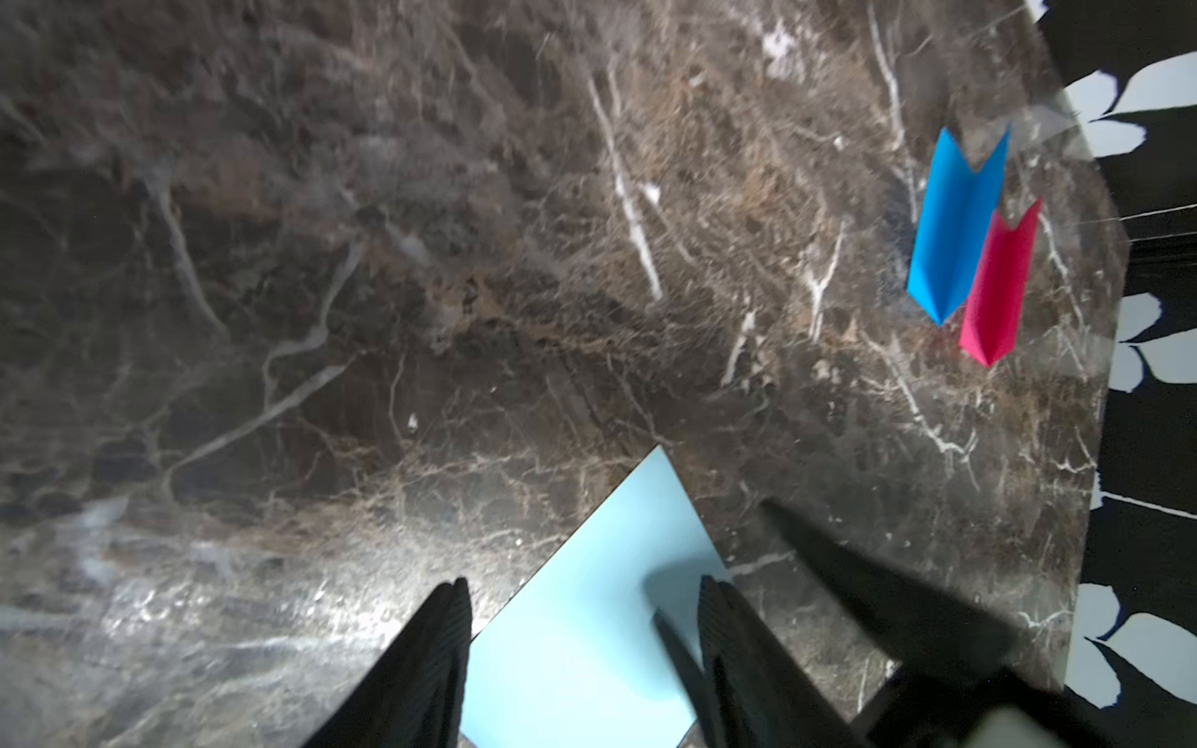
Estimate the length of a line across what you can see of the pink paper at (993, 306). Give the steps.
Physical size ≈ 11.5 cm
Edges: (983, 364), (1009, 227)
Size in the image = √((1009 - 983)² + (364 - 227)²) = 139 px
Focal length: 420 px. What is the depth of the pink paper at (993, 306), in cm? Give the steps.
Depth = focal length · physical size / size in the image = 420 · 11.5 / 139 = 34.7 cm
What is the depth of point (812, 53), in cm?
22.3
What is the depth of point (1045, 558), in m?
0.454
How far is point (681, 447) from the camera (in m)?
0.189
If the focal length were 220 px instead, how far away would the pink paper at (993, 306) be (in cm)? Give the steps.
Depth = focal length · physical size / size in the image = 220 · 11.5 / 139 = 18.2 cm
